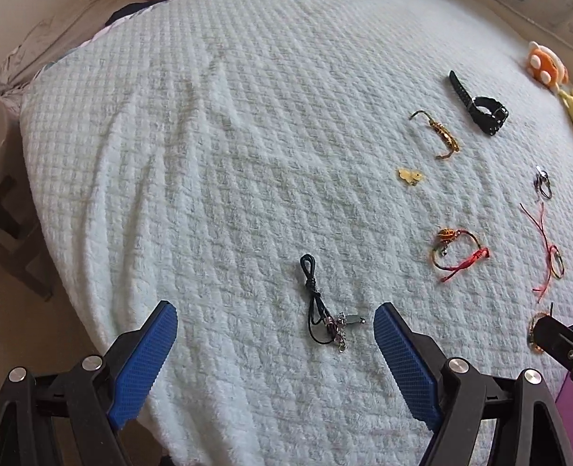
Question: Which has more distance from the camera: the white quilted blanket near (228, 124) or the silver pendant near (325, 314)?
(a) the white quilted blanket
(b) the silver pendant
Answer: (a) the white quilted blanket

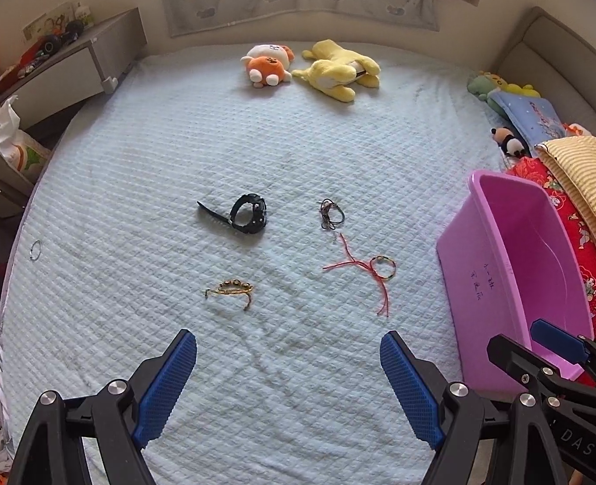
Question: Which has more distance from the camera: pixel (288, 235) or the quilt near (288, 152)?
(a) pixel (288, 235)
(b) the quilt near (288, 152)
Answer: (b) the quilt near (288, 152)

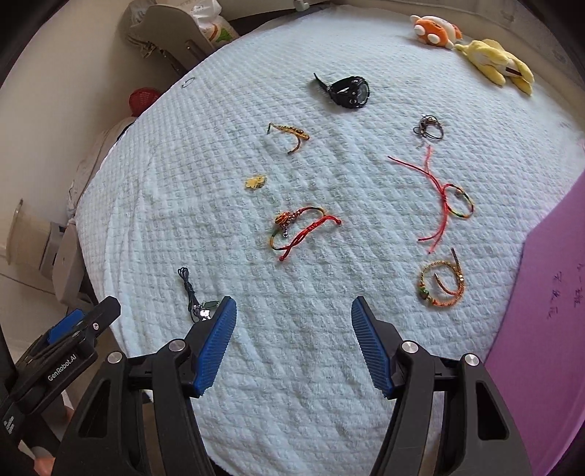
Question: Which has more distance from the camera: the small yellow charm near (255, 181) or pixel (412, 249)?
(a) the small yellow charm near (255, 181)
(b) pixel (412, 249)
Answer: (a) the small yellow charm near (255, 181)

